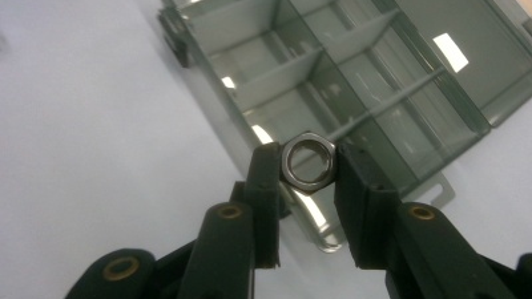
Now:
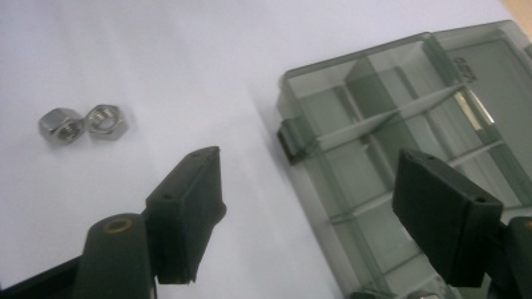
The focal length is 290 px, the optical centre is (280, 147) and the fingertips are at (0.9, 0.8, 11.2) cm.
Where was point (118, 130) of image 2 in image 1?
out of view
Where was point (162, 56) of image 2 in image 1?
out of view
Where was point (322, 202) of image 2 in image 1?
[221, 102]
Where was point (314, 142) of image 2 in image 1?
[185, 27]
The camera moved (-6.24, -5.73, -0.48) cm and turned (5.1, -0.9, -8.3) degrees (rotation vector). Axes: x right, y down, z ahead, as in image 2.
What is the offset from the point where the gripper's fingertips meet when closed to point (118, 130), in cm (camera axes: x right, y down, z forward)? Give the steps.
In image 1: out of view, so can't triangulate
Estimated depth ≈ 18.9 cm
Right of the camera = (x − centre x) × depth ÷ focal length = (118 − 280) × 18.9 ÷ 290 = -10.6 cm
Down from the camera = (y − centre y) × depth ÷ focal length = (130 − 147) × 18.9 ÷ 290 = -1.1 cm
Offset = (right, down, depth) − fingertips = (-10.6, -1.1, 18.9) − (0.9, 0.8, 11.2) = (-11.5, -1.9, 7.7) cm
Between the fingers? no
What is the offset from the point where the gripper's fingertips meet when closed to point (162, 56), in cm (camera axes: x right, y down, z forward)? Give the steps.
In image 1: out of view, so can't triangulate
Estimated depth ≈ 21.9 cm
Right of the camera = (x − centre x) × depth ÷ focal length = (162 − 280) × 21.9 ÷ 290 = -8.9 cm
Down from the camera = (y − centre y) × depth ÷ focal length = (56 − 147) × 21.9 ÷ 290 = -6.9 cm
Offset = (right, down, depth) − fingertips = (-8.9, -6.9, 21.9) − (0.9, 0.8, 11.2) = (-9.8, -7.7, 10.7) cm
Between the fingers? no
